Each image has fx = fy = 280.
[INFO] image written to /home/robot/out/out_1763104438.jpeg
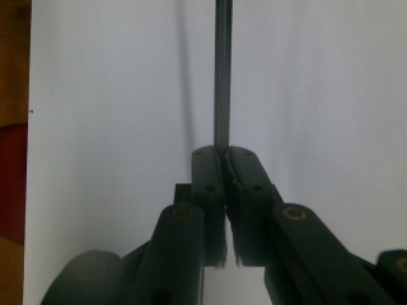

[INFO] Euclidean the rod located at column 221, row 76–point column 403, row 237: 14.6 centimeters
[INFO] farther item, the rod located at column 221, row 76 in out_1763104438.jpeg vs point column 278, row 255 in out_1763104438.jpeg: the rod located at column 221, row 76 in out_1763104438.jpeg
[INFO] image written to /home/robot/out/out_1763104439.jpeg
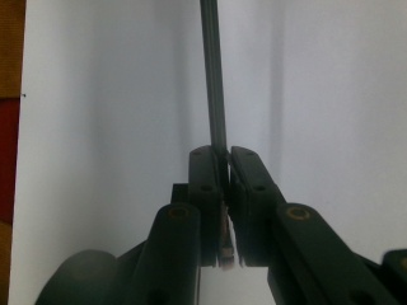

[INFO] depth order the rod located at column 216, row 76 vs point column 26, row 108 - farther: point column 26, row 108
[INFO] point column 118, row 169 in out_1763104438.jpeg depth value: 17.0 centimeters
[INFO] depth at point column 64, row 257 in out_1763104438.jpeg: 16.5 centimeters
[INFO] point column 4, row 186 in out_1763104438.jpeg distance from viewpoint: 21.6 centimeters
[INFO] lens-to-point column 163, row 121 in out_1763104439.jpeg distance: 15.8 centimeters
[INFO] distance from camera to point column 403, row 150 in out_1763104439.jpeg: 15.6 centimeters
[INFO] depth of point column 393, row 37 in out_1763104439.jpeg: 15.4 centimeters
